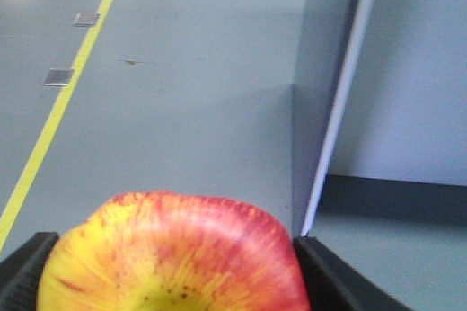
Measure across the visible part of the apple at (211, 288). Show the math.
True size ≈ 6.1 cm
Endpoints: (39, 288), (304, 288)
Size in the image = 304 - 39 = 265 px
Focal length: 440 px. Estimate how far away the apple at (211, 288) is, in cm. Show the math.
Depth = focal length × true size / size in the image = 440 × 6.1 / 265 = 10.1 cm
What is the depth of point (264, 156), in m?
1.604
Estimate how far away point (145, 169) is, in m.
1.620
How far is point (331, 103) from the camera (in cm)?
91.4
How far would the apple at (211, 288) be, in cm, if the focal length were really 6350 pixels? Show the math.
Depth = focal length × true size / size in the image = 6350 × 6.1 / 265 = 146.2 cm
